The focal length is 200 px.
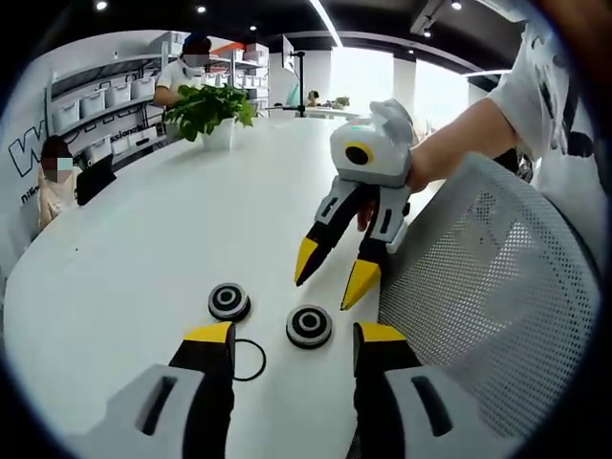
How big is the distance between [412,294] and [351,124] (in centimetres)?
19.3

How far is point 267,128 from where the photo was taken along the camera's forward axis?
3.529 feet

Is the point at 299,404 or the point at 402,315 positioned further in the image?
the point at 402,315

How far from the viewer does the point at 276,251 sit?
0.273m

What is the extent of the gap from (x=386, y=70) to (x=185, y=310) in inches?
215.65

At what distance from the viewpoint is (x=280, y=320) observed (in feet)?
0.628

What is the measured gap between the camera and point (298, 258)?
208 millimetres

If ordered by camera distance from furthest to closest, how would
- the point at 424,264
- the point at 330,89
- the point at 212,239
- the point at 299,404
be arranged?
the point at 330,89 > the point at 212,239 > the point at 424,264 > the point at 299,404

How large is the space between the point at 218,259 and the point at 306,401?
20.4cm

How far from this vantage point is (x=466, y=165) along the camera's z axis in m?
0.165

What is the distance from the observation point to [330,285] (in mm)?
229

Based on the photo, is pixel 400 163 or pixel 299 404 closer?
pixel 299 404

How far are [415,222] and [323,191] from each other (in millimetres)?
221

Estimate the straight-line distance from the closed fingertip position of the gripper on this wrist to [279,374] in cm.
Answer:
7.8

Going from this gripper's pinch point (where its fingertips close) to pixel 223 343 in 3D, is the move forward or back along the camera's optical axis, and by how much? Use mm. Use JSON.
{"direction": "back", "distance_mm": 34}

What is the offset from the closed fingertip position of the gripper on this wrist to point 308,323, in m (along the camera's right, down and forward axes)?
(0.001, 0.024, 0.056)

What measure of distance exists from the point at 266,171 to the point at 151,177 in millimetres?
424

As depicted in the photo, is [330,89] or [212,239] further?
[330,89]

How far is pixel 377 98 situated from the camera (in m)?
3.785

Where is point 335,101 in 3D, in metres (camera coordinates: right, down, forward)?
(0.629, -2.621, 3.387)

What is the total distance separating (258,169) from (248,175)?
42 mm

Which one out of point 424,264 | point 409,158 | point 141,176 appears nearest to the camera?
point 409,158

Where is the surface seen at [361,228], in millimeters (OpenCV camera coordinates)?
(76, -7, 257)

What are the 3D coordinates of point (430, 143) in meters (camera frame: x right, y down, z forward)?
(0.171, -0.121, 0.214)

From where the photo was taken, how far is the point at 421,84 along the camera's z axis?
321.6 cm

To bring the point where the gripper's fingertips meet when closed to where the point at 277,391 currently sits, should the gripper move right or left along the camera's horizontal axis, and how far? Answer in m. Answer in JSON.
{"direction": "left", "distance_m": 0.026}

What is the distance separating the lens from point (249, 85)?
118.10 inches
